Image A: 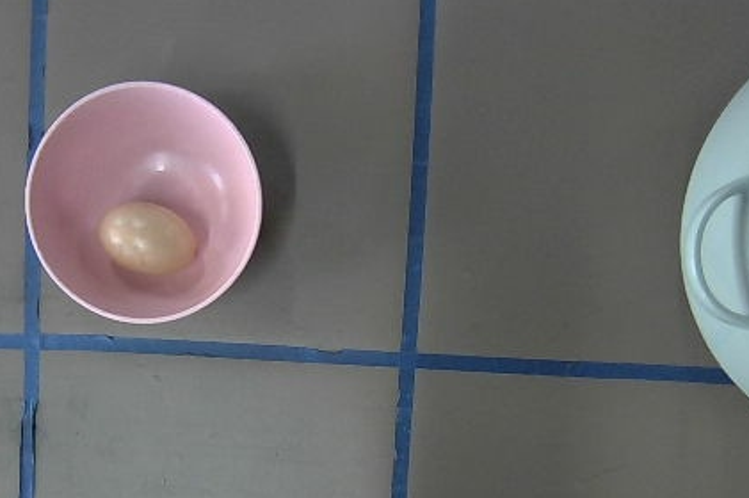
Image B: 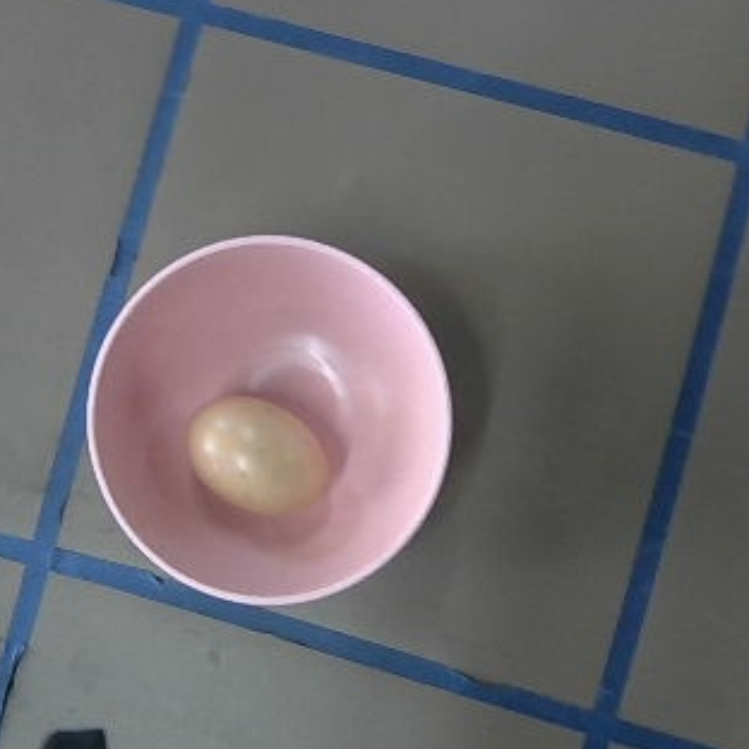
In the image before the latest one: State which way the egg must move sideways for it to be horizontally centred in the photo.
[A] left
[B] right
[B] right
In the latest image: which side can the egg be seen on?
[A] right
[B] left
[B] left
